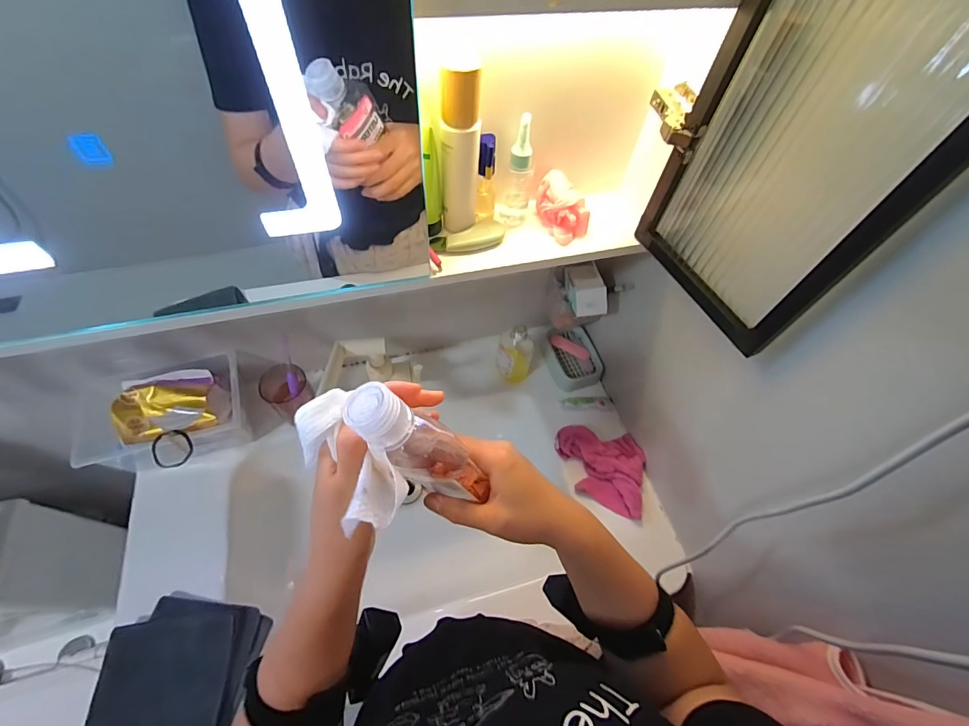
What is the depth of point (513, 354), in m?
0.71
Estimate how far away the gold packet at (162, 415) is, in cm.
58.2
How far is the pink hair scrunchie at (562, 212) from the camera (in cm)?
49.7
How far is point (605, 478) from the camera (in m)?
0.66
